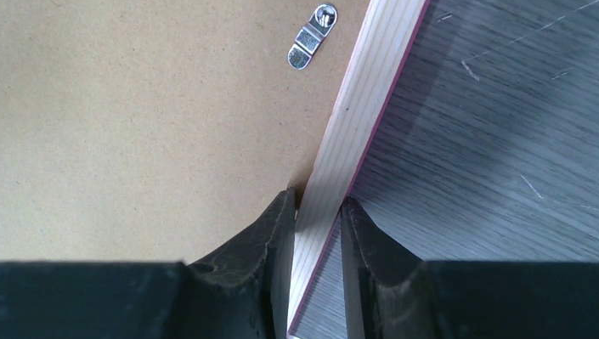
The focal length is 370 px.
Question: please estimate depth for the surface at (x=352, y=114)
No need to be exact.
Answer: About 13 cm.

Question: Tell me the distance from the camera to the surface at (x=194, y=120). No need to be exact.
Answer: The surface at (x=194, y=120) sits about 16 cm away.

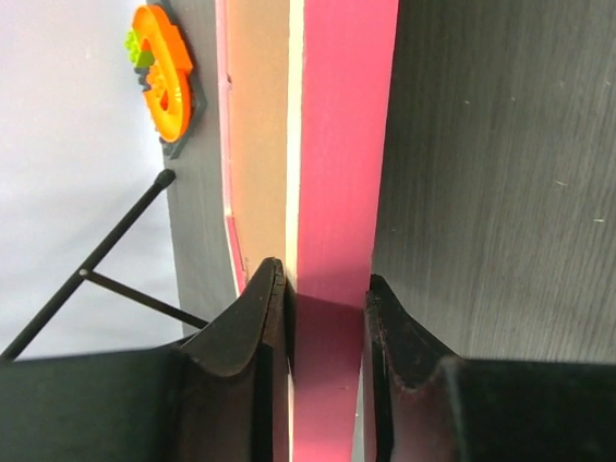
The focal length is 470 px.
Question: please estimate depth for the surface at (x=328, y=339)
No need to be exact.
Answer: About 12 cm.

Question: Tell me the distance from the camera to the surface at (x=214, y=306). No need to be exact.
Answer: The surface at (x=214, y=306) sits about 60 cm away.

